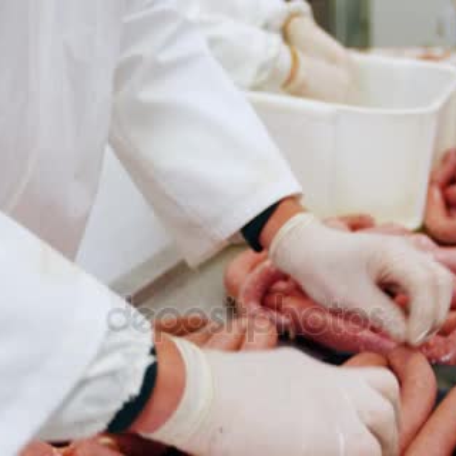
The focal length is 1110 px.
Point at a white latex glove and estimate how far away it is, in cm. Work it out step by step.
Pixel: (365, 275)
Opposite edges: (275, 237), (448, 311)
Apparent span = sqrt((448 - 275)^2 + (311 - 237)^2) = 188 px
True span: about 17.1 cm
Depth = focal length * true span / apparent span = 1110 * 17.1 / 188 = 101.0 cm
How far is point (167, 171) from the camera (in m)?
1.008
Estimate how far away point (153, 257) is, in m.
1.319
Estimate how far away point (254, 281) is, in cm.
115.4
